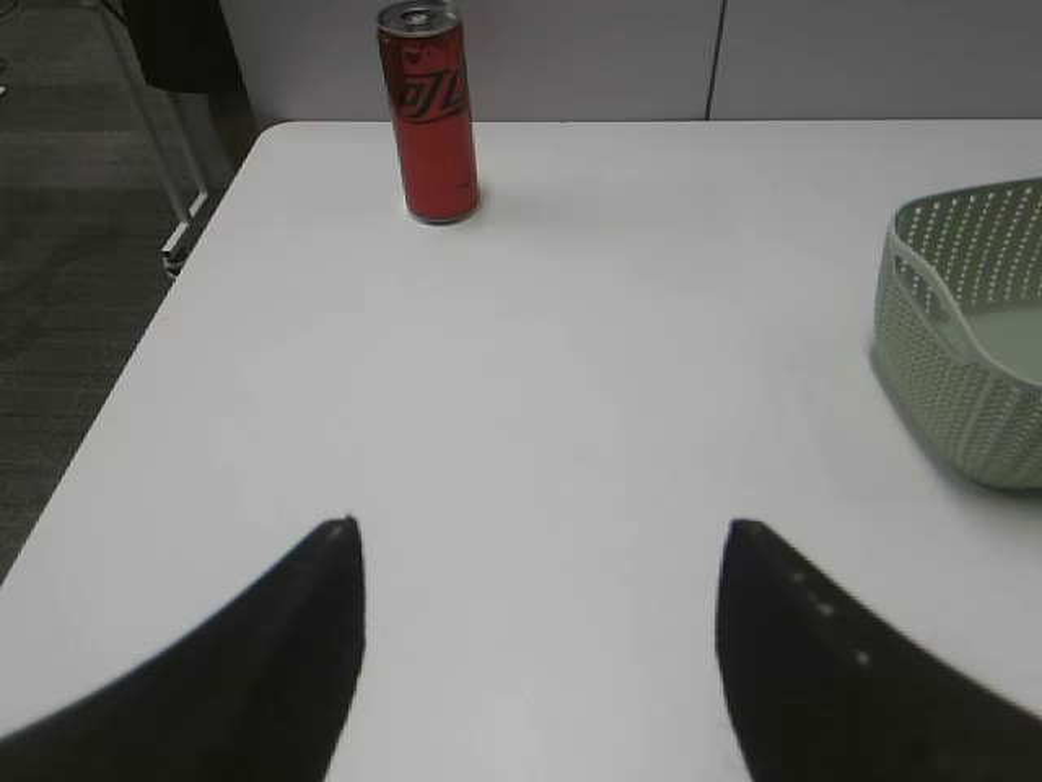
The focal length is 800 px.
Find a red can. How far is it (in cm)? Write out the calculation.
Position in the image: (432, 111)
Edges: (393, 116), (469, 107)
Apparent span = sqrt((469 - 393)^2 + (116 - 107)^2) = 77 px
Physical span ≈ 5.3 cm
Depth = focal length * physical span / apparent span = 800 * 5.3 / 77 = 55.1 cm
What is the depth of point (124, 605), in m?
0.40
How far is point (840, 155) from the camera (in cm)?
63.8
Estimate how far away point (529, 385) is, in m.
0.48
